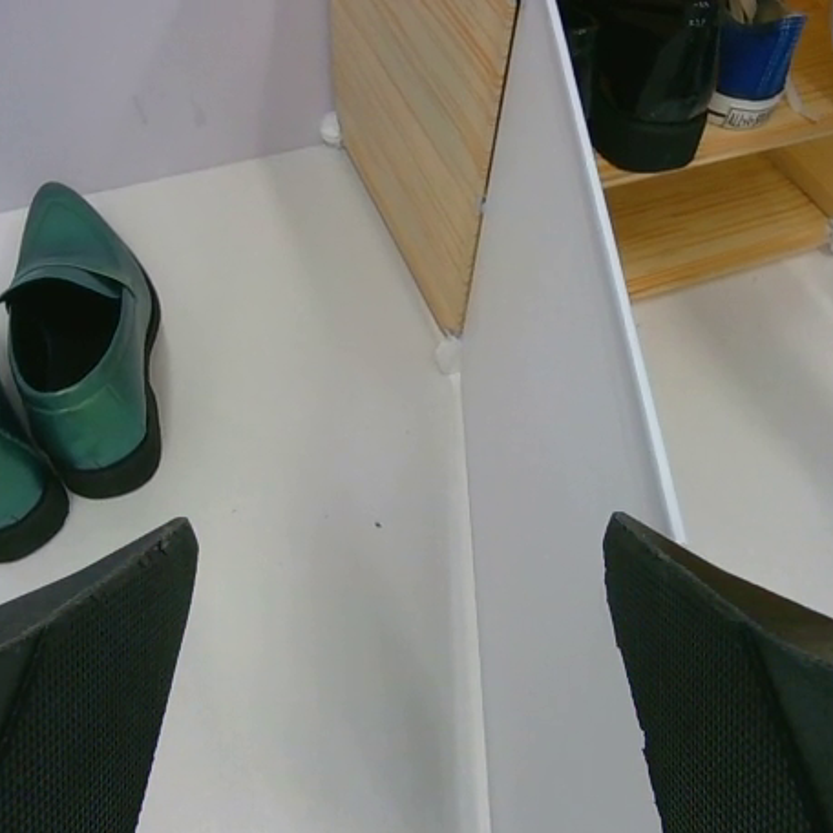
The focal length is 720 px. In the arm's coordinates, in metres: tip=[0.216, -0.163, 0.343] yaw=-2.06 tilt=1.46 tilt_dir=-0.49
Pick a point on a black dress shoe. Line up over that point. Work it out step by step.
Black dress shoe: at (658, 44)
Spot straight below the gripper: (373, 776)
Error right in the image ≈ 0.165 m
Error up in the image ≈ 0.382 m
Image right, in the arm's axes = (cos(yaw), sin(yaw)) = (cos(-2.06), sin(-2.06)) = (-0.470, -0.883)
Image up, in the arm's axes = (-sin(yaw), cos(yaw)) = (0.883, -0.470)
Move = error right × image right + error up × image up = 0.165 × (-0.470, -0.883) + 0.382 × (0.883, -0.470) = (0.260, -0.325) m
Target = tip + move = (0.216, -0.163) + (0.260, -0.325) = (0.476, -0.488) m
Length of the move = √(0.260² + (-0.325)²) = 0.416 m
Lined up already (within 0.02 m)? 0.416 ≥ 0.02, so no
